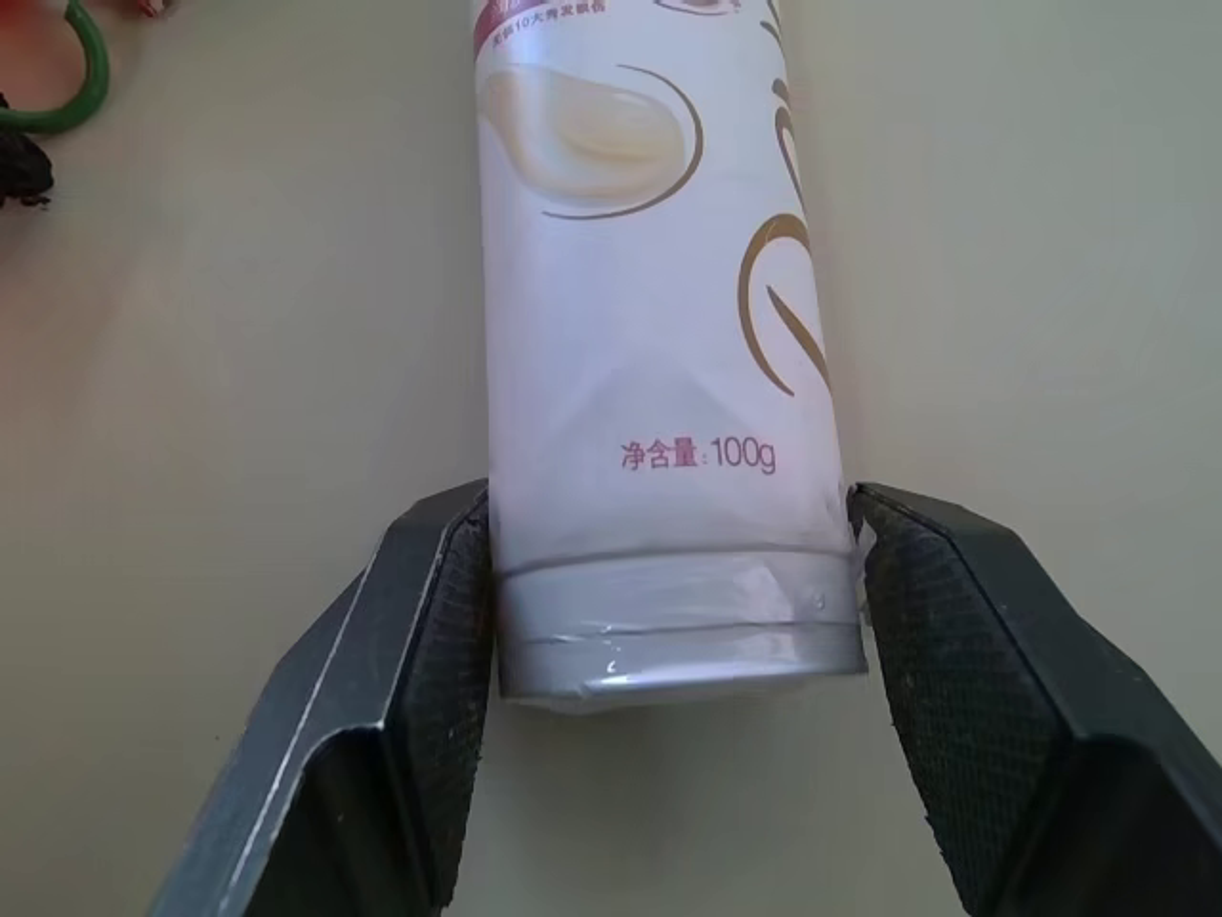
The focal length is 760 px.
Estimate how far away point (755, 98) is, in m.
0.103
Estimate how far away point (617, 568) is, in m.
0.081
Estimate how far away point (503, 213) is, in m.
0.100
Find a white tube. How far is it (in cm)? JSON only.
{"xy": [673, 539], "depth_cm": 8.1}
